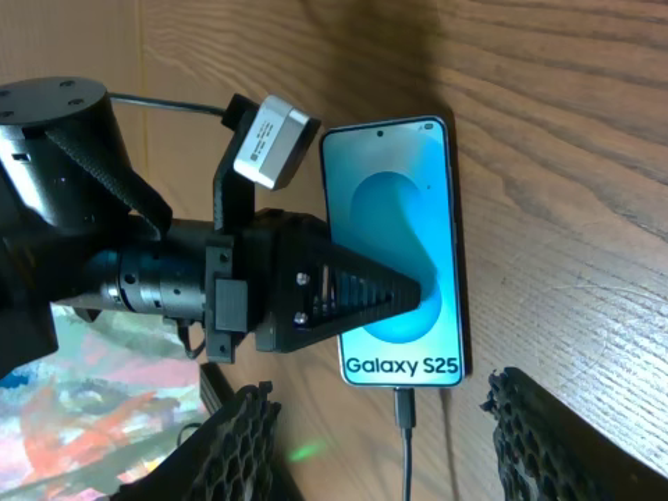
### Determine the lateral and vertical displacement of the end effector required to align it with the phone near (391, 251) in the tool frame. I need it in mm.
13 mm right / 32 mm down

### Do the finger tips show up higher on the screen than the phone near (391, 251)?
no

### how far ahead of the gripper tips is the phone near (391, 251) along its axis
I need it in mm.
approx. 149 mm

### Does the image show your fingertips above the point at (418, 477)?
yes

